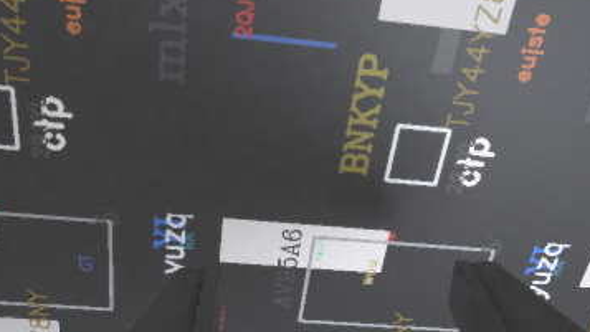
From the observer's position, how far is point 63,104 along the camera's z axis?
8.5cm

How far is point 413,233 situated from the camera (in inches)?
4.07

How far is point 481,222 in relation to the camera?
0.103 meters

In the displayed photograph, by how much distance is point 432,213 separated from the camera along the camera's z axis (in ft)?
0.333

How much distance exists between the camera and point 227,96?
0.282ft

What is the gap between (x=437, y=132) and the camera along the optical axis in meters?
0.092

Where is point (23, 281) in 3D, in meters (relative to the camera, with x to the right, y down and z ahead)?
(-0.058, 0.024, 0.103)

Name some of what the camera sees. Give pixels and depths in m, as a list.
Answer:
- box (256, 75): 0.084 m

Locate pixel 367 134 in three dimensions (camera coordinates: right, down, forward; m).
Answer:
(0.014, -0.006, 0.092)

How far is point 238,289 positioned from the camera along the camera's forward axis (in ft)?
0.353

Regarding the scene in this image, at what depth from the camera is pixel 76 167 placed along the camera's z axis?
91 mm
